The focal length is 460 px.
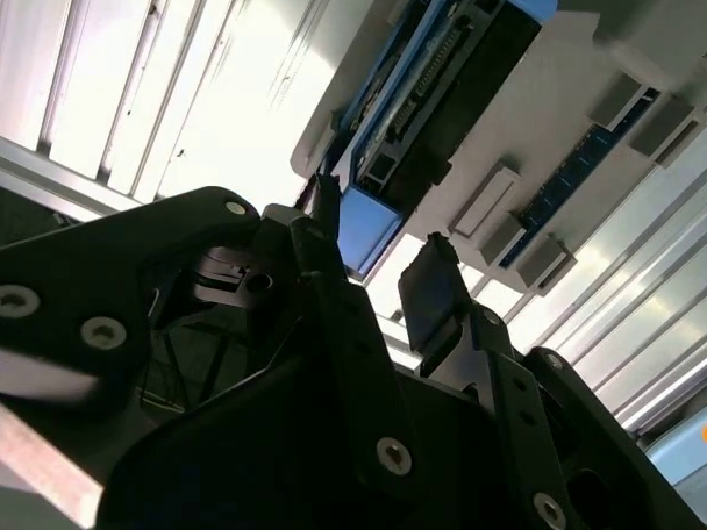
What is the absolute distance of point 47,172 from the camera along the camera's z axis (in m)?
0.306

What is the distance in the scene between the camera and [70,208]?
0.317m

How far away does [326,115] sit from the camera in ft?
0.943

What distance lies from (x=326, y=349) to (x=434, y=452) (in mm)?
25

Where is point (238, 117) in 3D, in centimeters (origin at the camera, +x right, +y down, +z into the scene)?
(-7.3, -9.4, 29.1)

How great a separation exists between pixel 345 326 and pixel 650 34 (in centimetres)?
13.4

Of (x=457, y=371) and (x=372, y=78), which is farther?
(x=372, y=78)

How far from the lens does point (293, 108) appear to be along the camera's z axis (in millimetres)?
289

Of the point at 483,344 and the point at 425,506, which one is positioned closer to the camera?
the point at 425,506

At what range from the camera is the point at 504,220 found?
0.320 metres

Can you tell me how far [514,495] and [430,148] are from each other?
105 mm

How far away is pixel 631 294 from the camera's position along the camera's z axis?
1.198ft

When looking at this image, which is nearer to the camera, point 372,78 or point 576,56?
point 372,78

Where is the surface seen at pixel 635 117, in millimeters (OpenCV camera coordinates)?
(160, -83, 260)

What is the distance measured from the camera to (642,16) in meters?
0.136

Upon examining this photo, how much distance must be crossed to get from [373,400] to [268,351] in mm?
35

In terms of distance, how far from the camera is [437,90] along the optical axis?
0.137 m

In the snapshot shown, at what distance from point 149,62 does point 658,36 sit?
0.260 meters

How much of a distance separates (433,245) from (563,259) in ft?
0.670

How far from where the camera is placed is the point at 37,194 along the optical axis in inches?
12.27

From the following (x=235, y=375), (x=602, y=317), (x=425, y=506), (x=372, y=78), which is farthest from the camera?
(x=235, y=375)

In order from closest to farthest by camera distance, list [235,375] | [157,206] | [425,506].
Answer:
[425,506] < [157,206] < [235,375]

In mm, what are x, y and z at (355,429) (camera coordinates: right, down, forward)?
(0, 23, 65)
